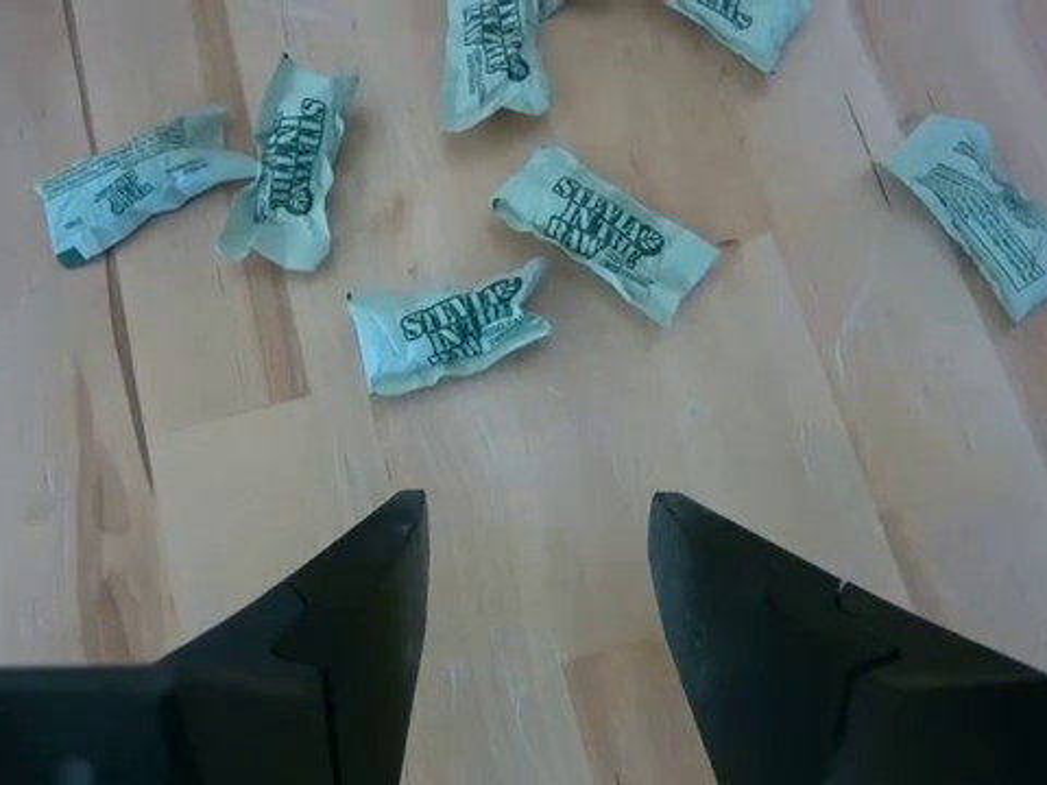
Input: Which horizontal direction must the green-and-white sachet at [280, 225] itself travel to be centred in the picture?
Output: right
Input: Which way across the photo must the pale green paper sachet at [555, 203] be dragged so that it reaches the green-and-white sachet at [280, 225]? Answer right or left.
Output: left
